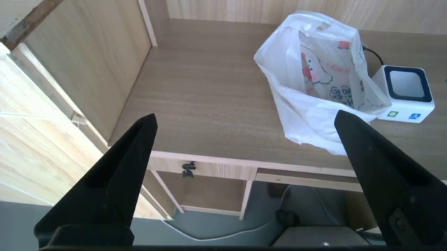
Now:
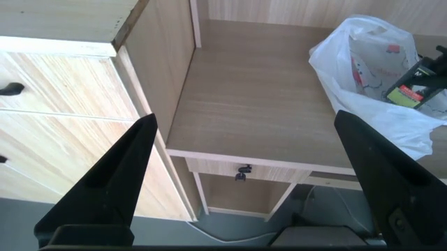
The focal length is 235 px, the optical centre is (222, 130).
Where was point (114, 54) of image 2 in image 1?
[8, 52]
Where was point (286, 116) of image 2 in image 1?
[231, 113]
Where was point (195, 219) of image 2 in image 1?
[169, 218]
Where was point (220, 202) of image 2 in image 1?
[192, 200]
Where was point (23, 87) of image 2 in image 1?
out of view
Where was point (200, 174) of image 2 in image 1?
[158, 172]
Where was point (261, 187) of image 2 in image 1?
[235, 185]
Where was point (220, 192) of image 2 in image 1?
[194, 190]
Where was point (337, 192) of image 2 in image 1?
[314, 190]
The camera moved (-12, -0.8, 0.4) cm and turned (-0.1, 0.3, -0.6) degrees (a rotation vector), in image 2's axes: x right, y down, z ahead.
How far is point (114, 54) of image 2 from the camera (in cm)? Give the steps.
Same point in image 1: (8, 52)
Lens distortion: small
Without the rotation = (8, 52) rotated by (0.1, -0.3, 0.6) degrees = (6, 49)
Disparity in x = 6 - 114 = -108 px
Pixels from centre = 6 - 222 = -216 px
Depth = (focal length · move right - pixels from centre · move ahead) / disparity = (235 · (-12) - (-216) · 0.4) / (-108) = (-2820 - (-86.4)) / (-108) = -2733.6 / (-108) = 25.3 cm
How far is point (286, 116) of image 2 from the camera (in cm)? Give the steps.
Same point in image 1: (231, 113)
Lens distortion: small
Without the rotation = (231, 113) rotated by (0.1, -0.3, 0.6) degrees = (230, 113)
Disparity in x = 230 - 286 = -56 px
Pixels from centre = 230 - 222 = 8 px
Depth = (focal length · move right - pixels from centre · move ahead) / disparity = (235 · (-12) - 8 · 0.4) / (-56) = (-2820 - 3.2) / (-56) = -2823.2 / (-56) = 50.4 cm
